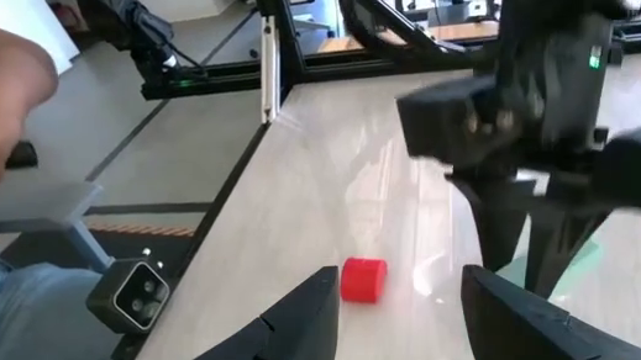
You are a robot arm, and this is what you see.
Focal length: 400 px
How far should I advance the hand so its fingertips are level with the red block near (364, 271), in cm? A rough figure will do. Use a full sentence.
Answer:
Moving straight along its axis, the tool tip reaches the level of the red block near (364, 271) after 18 centimetres.
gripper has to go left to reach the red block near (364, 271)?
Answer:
Yes
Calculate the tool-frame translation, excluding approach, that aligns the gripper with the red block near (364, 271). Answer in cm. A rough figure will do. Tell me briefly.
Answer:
Shift 2 centimetres left and 9 centimetres down.
